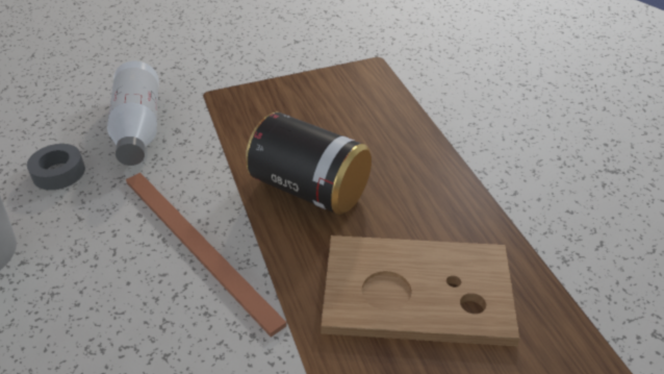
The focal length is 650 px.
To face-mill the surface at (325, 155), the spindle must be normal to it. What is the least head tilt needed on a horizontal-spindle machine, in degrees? 65
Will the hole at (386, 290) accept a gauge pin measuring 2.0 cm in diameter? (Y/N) Y
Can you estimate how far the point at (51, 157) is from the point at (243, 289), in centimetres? 29.0
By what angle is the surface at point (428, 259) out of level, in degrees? 0
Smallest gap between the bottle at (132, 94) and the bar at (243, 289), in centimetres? 0.9
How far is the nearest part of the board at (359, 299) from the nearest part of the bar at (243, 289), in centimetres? 3.0
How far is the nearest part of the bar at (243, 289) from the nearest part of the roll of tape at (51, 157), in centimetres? 5.3
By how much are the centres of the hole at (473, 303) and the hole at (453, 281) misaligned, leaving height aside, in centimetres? 2.8
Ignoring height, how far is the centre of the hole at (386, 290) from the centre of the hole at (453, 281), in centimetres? 6.1
